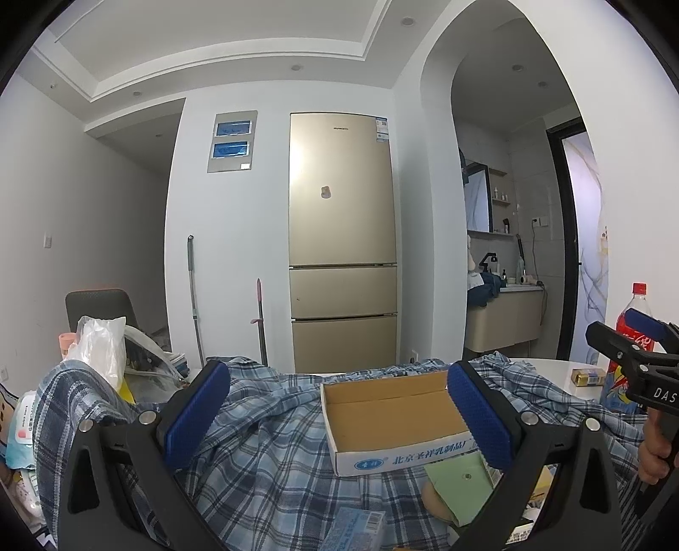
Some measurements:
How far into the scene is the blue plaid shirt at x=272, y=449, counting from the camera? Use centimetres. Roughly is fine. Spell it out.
twenty-eight centimetres
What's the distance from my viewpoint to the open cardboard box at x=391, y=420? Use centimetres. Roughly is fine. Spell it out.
thirty-five centimetres
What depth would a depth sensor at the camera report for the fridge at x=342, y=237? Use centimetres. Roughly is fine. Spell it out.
one hundred twenty-two centimetres
